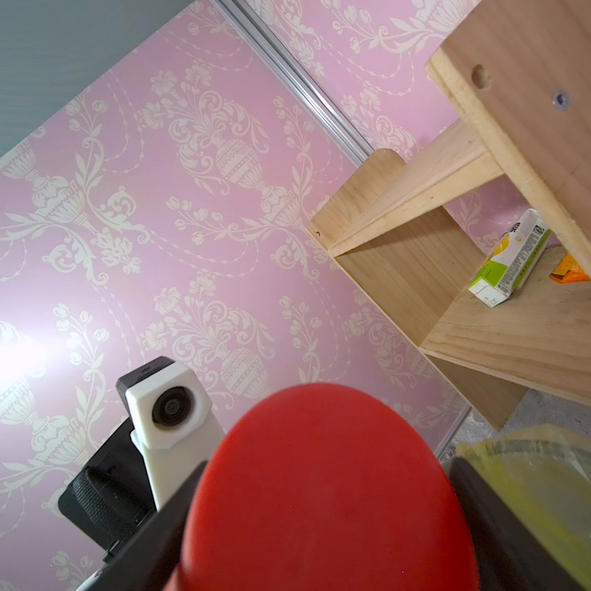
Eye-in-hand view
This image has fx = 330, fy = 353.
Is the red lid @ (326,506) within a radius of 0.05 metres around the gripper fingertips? Yes.
